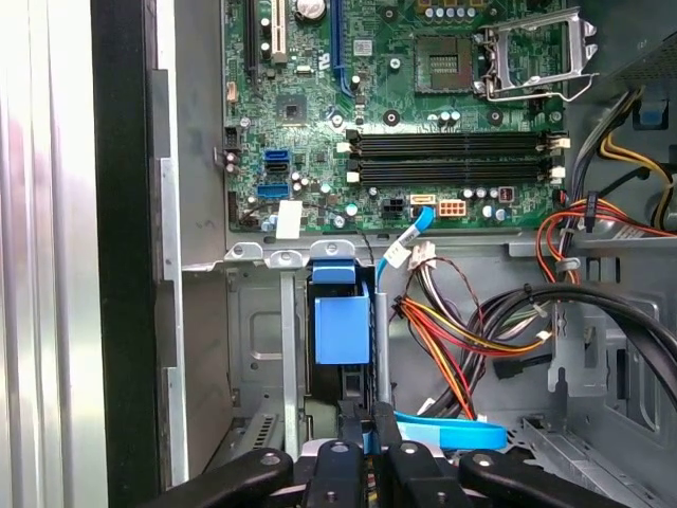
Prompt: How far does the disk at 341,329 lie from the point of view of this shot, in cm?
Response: 16.3

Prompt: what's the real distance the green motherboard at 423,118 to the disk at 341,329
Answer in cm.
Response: 20.0

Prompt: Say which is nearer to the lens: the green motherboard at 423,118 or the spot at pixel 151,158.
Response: spot at pixel 151,158

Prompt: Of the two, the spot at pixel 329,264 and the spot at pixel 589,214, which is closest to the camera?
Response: spot at pixel 329,264

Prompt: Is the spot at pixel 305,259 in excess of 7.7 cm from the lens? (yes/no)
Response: yes

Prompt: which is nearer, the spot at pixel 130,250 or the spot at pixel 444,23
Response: spot at pixel 130,250

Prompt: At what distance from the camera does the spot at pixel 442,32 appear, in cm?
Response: 30.2

